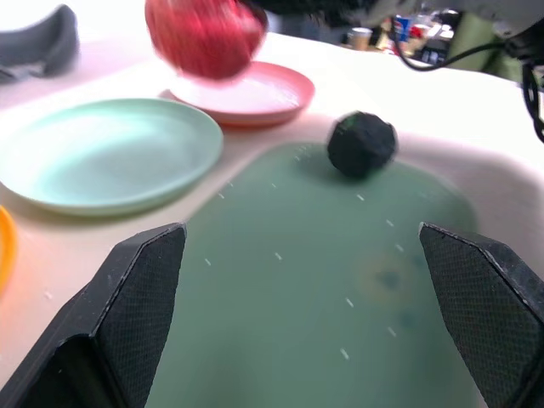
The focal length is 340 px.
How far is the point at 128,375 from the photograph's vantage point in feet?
0.206

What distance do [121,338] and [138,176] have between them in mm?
255

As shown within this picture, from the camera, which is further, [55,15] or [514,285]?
[55,15]

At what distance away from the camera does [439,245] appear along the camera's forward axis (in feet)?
0.296

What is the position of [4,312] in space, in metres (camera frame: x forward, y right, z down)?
(0.190, -0.154, 0.062)

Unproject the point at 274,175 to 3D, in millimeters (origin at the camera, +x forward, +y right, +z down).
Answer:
(309, 3, -28)

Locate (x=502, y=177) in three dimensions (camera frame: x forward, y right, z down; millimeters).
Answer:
(335, 236, -29)

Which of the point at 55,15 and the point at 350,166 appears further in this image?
the point at 55,15

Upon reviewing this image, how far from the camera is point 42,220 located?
24.8 cm

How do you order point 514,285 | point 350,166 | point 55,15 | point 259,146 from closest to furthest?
point 514,285 < point 350,166 < point 259,146 < point 55,15

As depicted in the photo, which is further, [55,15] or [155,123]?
[55,15]

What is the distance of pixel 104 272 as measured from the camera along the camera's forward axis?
0.219 ft

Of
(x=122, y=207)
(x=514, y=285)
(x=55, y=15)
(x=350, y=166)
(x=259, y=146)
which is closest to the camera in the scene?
(x=514, y=285)

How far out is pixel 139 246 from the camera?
73mm

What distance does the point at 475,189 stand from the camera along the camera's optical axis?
31.4cm

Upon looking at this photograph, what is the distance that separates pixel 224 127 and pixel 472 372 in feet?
1.148

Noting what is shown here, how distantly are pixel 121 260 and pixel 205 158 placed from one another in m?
0.254

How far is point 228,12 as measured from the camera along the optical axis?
215 millimetres

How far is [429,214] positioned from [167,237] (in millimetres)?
247

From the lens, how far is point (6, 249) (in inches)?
8.37

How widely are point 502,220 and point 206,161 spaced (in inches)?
10.43

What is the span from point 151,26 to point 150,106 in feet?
0.546

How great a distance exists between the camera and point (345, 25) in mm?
267
